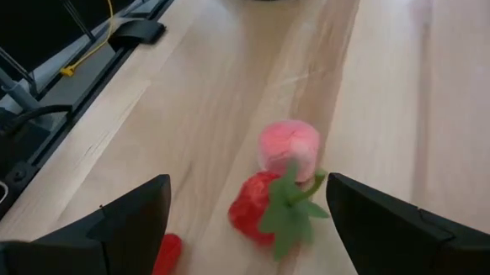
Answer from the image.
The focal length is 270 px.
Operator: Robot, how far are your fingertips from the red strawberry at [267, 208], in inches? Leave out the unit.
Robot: 0.5
